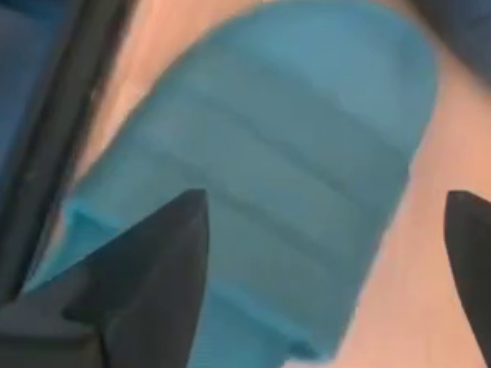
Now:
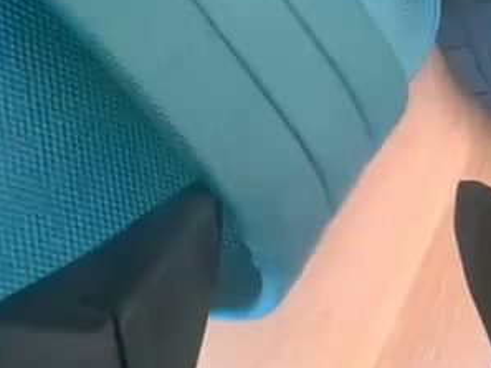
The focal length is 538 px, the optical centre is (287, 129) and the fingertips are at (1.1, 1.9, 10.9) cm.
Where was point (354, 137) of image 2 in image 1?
[360, 224]
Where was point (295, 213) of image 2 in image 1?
[320, 304]
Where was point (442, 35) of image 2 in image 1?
[457, 55]
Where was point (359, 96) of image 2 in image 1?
[358, 196]
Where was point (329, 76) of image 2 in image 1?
[331, 194]
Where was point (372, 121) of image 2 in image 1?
[375, 205]
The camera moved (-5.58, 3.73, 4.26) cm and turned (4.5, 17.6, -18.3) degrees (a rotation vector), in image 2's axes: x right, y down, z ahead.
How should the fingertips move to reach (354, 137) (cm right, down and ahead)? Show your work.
Same point in image 1: (360, 224)
Lens distortion: small
Corrected for the turn = (360, 224) rotated by (-4.5, -17.6, 18.3) degrees = (154, 262)
Parallax in x = 154 − 354 = -200 px
Pixels from centre = 154 − 287 = -133 px
Depth = (focal length × move right − pixels from centre × move ahead) ÷ parallax = (538 × (-5.58) − (-133) × 4.26) ÷ (-200) = (-3002.04 − (-566.58)) ÷ (-200) = -2435.46 ÷ (-200) = 12.2 cm
Right of the camera = (x − centre x) × depth ÷ focal length = (354 − 287) × 12.2 ÷ 538 = 1.5 cm
Down from the camera = (y − centre y) × depth ÷ focal length = (137 − 129) × 12.2 ÷ 538 = 0.2 cm
Offset = (right, down, depth) − fingertips = (1.5, 0.2, 12.2) − (1.1, 1.9, 10.9) = (0.4, -1.7, 1.3) cm
Would closing now pinch that exact spot? no
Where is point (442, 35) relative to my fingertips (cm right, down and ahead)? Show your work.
Same point in image 1: (457, 55)
Lens distortion: small
Corrected for the turn = (457, 55) rotated by (-4.5, -17.6, 18.3) degrees = (296, 128)
Parallax in x = 296 − 442 = -146 px
Pixels from centre = 296 − 287 = 9 px
Depth = (focal length × move right − pixels from centre × move ahead) ÷ parallax = (538 × (-5.58) − 9 × 4.26) ÷ (-146) = (-3002.04 − 38.34) ÷ (-146) = -3040.38 ÷ (-146) = 20.8 cm
Right of the camera = (x − centre x) × depth ÷ focal length = (442 − 287) × 20.8 ÷ 538 = 6.0 cm
Down from the camera = (y − centre y) × depth ÷ focal length = (35 − 129) × 20.8 ÷ 538 = -3.6 cm
Offset = (right, down, depth) − fingertips = (6.0, -3.6, 20.8) − (1.1, 1.9, 10.9) = (4.9, -5.5, 9.9) cm
Would closing now pinch that exact spot? no
